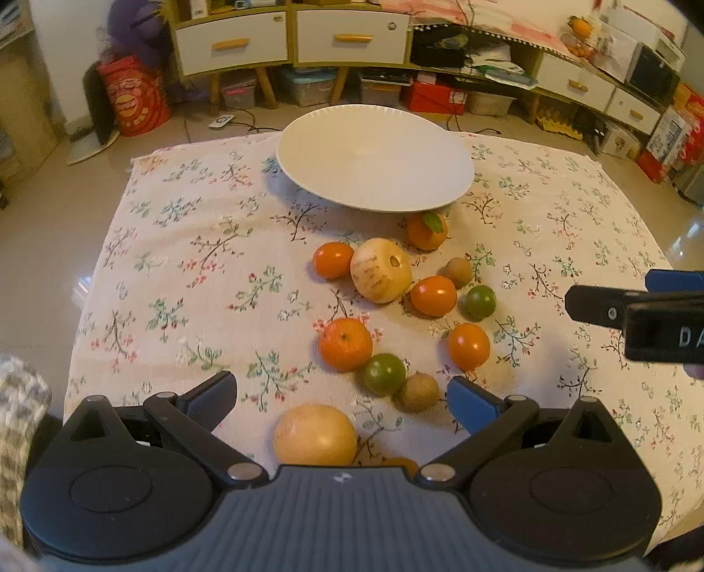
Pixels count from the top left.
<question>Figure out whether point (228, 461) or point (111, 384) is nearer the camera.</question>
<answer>Point (228, 461) is in front.</answer>
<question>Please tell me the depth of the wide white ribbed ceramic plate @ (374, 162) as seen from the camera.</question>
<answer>35.6 cm.</answer>
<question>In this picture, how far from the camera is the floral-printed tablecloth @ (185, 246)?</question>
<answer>The depth is 28.3 cm.</answer>
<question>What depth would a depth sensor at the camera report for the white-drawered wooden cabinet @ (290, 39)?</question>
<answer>Close to 78.1 cm.</answer>
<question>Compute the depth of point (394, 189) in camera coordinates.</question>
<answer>32.9 cm, roughly.</answer>
